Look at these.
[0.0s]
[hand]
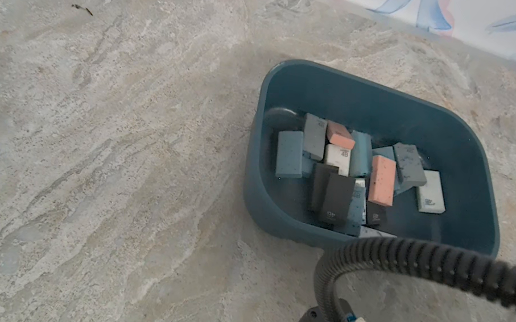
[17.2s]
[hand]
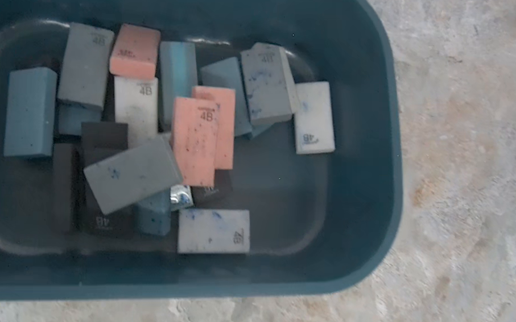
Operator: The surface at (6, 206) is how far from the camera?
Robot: 20.4 centimeters.
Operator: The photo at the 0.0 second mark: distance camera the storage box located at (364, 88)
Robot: 39.8 centimeters.
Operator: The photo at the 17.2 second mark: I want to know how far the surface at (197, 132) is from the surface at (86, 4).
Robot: 10.3 centimeters.
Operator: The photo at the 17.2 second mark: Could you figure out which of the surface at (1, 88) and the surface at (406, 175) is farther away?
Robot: The surface at (406, 175).
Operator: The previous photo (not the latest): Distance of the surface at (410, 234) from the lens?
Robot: 42.0 centimeters.
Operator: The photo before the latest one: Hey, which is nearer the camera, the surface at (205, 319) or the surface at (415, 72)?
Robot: The surface at (205, 319).
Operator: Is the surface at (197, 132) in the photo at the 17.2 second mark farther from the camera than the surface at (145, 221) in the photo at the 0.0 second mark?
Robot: Nope.
